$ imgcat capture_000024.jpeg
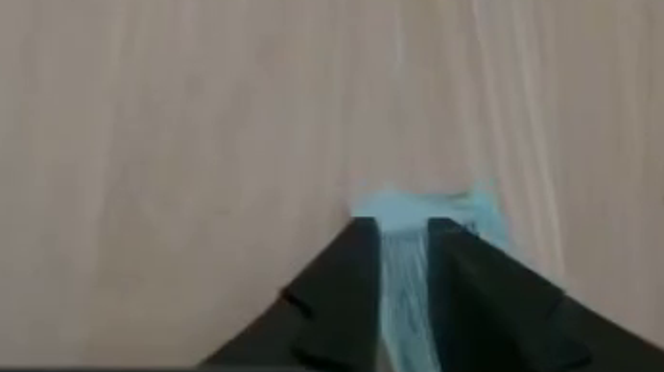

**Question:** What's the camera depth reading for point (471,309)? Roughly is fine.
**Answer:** 8 cm.

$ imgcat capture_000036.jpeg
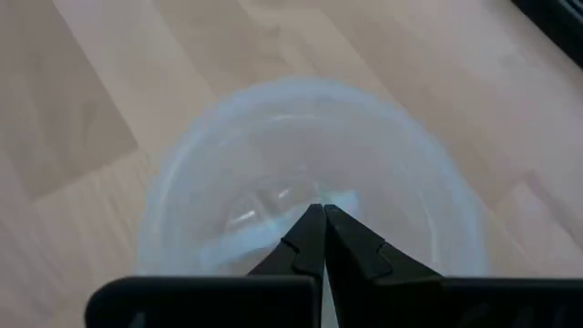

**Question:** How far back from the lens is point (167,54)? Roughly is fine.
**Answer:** 17 cm.

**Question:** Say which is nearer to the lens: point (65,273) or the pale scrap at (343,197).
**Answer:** Point (65,273).

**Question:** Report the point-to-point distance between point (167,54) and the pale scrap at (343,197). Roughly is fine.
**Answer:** 13 cm.

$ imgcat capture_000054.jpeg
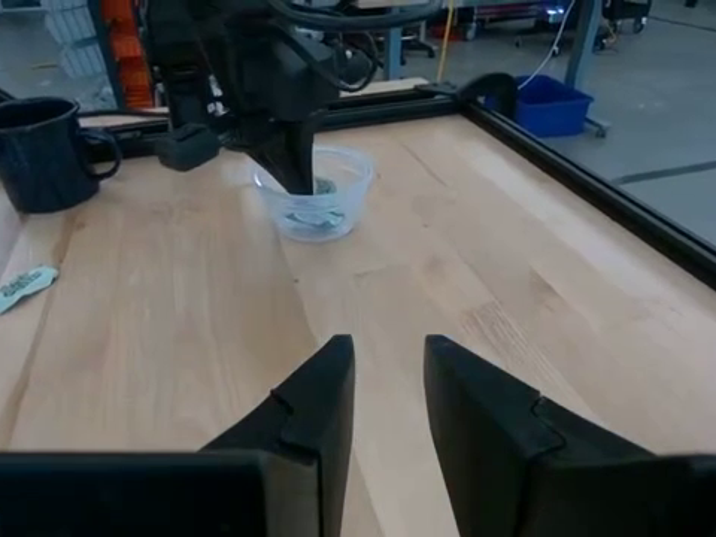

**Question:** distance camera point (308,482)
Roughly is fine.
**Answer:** 5 cm.

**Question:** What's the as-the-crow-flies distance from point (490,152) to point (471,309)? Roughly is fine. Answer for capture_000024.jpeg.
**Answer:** 6 cm.

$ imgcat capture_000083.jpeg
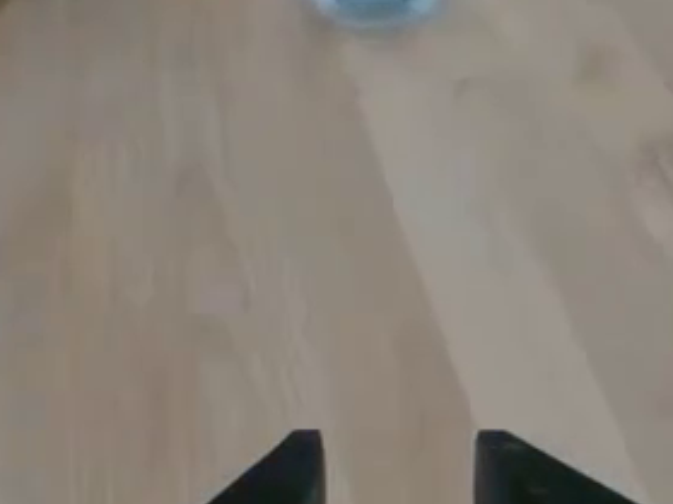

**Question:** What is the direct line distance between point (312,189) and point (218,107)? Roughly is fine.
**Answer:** 8 cm.

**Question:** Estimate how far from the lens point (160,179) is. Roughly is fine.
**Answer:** 36 cm.

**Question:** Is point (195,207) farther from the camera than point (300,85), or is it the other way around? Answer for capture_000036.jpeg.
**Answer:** Point (300,85).

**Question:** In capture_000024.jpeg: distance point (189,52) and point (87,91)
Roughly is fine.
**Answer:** 2 cm.

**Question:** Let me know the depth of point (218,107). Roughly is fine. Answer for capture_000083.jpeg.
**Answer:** 39 cm.

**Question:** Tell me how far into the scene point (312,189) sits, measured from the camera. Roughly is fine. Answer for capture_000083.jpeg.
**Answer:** 35 cm.

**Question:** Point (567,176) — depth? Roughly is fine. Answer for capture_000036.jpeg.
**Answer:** 19 cm.

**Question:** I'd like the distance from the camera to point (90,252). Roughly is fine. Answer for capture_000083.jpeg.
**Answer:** 33 cm.

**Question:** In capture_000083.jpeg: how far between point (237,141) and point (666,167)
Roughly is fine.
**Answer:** 19 cm.

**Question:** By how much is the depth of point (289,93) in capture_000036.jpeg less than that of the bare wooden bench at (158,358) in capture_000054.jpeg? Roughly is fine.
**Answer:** 15 cm.

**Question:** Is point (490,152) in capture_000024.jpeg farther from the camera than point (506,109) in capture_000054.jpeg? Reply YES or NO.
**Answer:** NO.

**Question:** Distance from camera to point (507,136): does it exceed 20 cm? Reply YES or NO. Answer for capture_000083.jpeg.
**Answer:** YES.

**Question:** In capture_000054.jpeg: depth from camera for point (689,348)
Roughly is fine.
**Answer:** 32 cm.

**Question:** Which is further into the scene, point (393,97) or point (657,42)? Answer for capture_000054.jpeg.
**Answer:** Point (657,42).

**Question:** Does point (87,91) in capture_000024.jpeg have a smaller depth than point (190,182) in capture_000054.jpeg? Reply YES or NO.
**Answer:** YES.

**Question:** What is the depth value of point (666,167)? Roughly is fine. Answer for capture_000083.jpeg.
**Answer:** 34 cm.

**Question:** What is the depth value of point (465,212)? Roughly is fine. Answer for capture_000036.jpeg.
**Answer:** 17 cm.

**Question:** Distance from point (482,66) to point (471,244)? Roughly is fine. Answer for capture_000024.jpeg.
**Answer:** 6 cm.

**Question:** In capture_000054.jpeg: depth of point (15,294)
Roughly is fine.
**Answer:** 36 cm.

